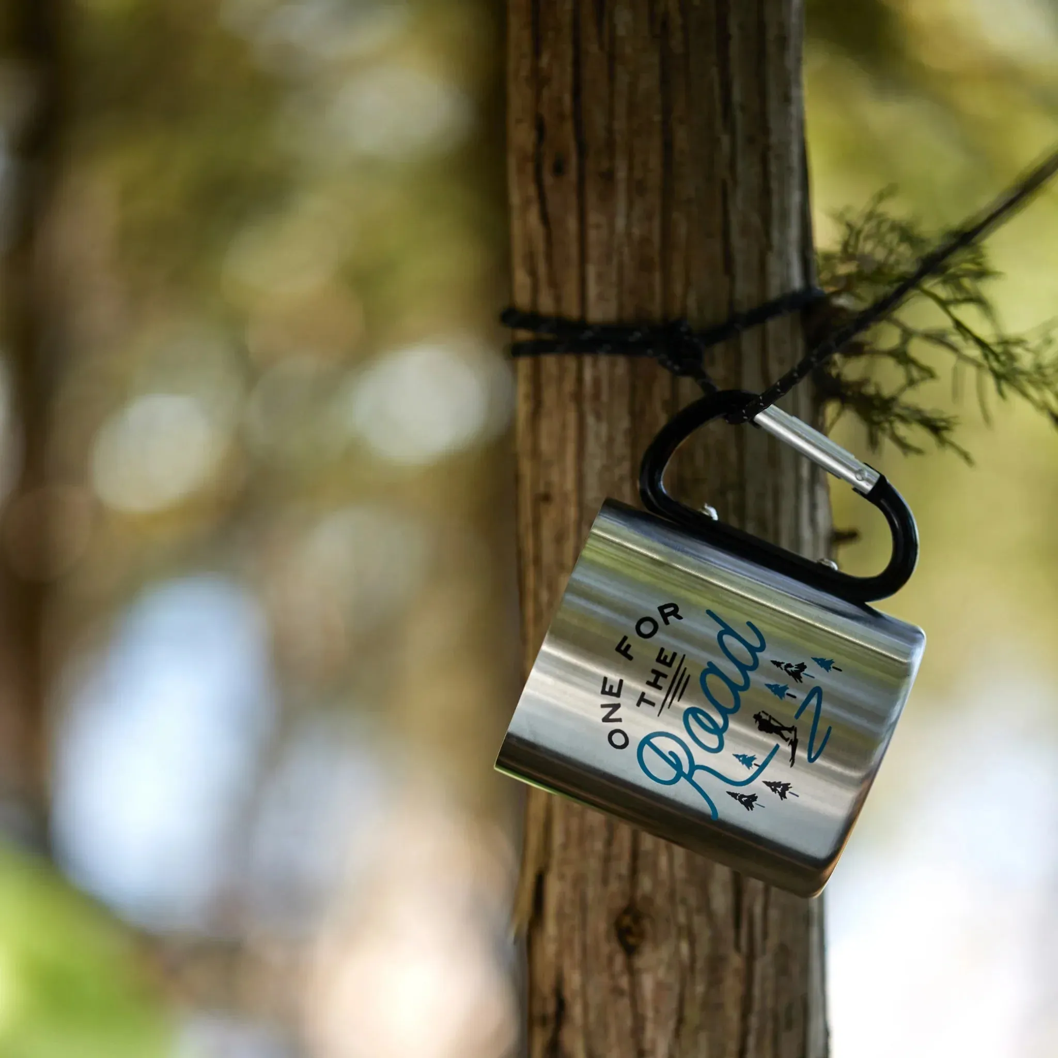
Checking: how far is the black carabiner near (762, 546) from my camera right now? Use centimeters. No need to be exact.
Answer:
36 centimeters
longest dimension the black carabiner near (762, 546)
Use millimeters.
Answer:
72 millimeters
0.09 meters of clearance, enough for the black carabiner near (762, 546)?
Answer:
yes
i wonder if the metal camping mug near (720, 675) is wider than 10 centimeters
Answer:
no
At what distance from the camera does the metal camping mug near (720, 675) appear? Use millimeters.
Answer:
344 millimeters
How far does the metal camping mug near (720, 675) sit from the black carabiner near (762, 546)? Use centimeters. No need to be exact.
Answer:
4 centimeters
